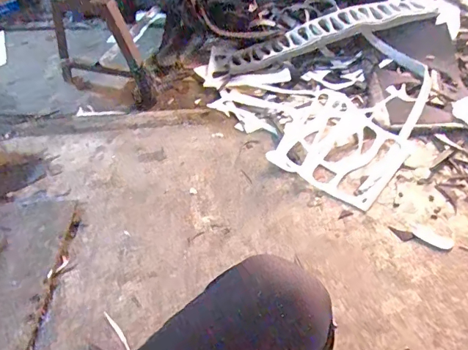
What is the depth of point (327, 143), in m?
1.002
